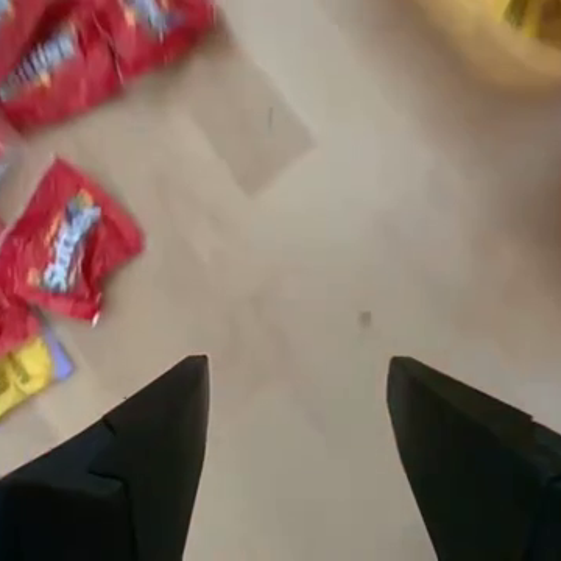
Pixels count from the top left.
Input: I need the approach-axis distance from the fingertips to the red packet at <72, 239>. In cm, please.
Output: 17.8 centimetres
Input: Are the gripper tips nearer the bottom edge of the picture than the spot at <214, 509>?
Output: no
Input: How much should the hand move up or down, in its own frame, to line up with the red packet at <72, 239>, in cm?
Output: down 2.1 centimetres
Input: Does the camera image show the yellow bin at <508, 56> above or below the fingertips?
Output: above
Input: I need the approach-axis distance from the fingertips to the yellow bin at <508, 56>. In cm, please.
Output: 12.2 centimetres
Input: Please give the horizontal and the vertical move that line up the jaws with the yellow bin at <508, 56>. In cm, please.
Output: right 9.1 centimetres and up 7.0 centimetres
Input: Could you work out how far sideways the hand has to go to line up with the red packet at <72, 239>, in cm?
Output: left 11.3 centimetres
